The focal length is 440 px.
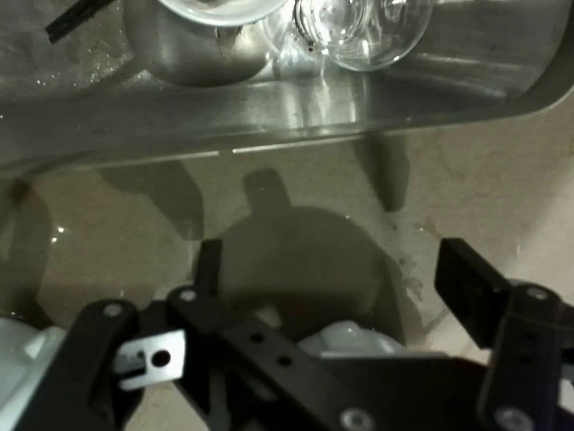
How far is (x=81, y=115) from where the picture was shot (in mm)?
303

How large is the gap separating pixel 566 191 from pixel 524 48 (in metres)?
0.069

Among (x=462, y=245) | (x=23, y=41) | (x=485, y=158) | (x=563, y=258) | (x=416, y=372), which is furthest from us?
(x=23, y=41)

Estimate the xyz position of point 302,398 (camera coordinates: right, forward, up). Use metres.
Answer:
(0.003, 0.074, -0.031)

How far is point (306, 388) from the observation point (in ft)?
0.250

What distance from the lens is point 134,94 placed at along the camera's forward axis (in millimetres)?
313

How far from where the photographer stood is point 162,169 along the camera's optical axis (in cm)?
16.1

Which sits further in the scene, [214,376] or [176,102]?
[176,102]

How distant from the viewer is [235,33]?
1.055 ft

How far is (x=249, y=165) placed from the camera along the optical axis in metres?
0.167

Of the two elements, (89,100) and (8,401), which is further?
(89,100)

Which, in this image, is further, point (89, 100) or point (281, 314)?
point (89, 100)

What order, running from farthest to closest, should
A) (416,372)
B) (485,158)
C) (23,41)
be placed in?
1. (23,41)
2. (485,158)
3. (416,372)

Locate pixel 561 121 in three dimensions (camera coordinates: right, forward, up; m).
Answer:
(0.110, 0.187, 0.038)

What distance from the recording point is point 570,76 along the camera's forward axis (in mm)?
185

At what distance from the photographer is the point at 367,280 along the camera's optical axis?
7.78 inches

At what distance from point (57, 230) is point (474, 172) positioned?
16.8 centimetres

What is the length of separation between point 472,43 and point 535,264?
0.123m

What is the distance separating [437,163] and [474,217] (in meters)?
0.032

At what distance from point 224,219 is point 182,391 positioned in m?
0.074

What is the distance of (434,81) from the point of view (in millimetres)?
265

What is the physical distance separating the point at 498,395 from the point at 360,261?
117 mm

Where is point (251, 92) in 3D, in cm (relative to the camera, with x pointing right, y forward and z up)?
(-2.6, 32.0, 9.0)
